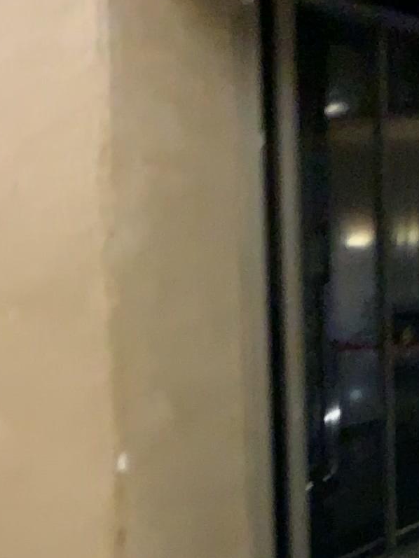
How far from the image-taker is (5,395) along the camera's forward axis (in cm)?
448

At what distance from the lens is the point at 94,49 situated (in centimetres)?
409

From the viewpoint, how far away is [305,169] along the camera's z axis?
4.56m

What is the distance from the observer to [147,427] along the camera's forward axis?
13.7 ft

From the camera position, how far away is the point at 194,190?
14.1 ft

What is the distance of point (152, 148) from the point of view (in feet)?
13.7

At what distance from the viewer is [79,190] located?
416 cm

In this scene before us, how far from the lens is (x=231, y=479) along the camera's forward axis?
4.45m

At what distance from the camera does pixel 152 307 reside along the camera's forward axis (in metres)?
4.19
